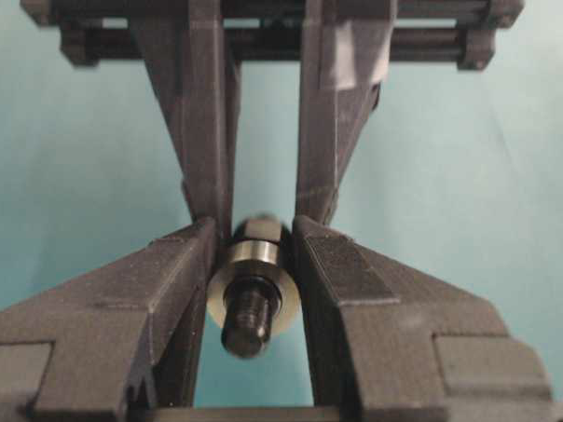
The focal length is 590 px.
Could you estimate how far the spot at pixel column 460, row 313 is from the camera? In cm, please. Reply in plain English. It's roughly 8 cm from the lens.
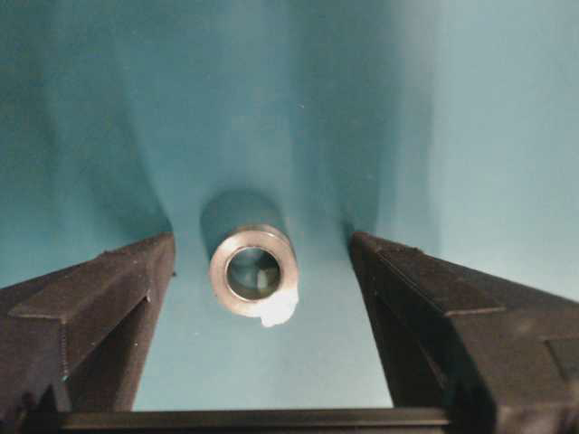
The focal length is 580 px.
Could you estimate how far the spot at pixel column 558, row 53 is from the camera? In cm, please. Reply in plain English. It's roughly 15 cm from the lens.
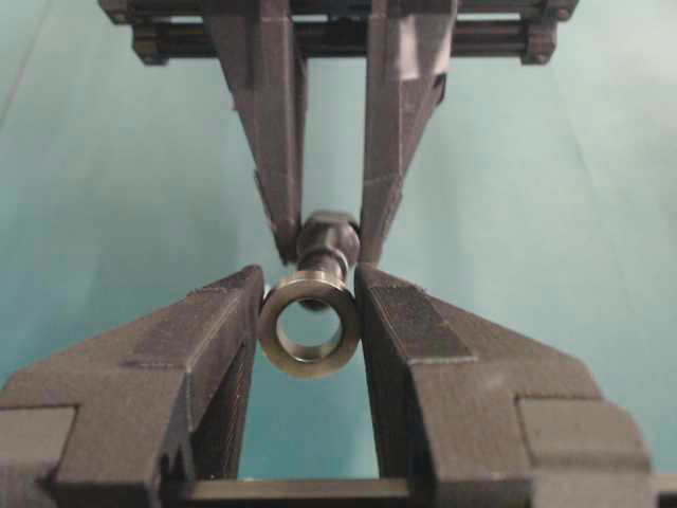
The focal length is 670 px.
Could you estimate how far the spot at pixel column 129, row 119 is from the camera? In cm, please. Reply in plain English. It's roughly 34 cm from the lens.
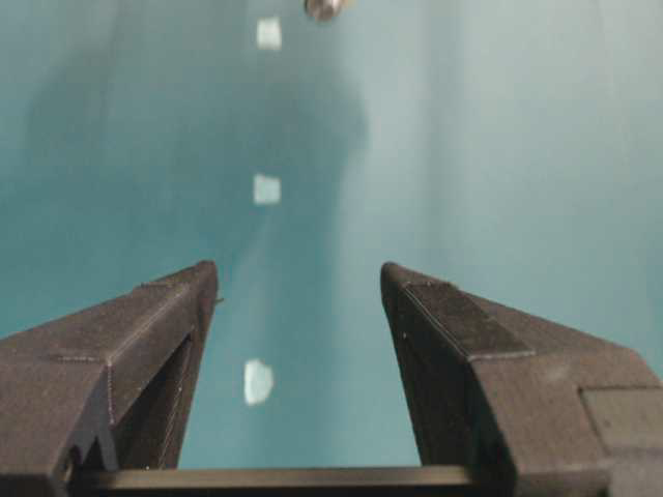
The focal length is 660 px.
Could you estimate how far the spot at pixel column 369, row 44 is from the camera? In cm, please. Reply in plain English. It's roughly 34 cm from the lens.
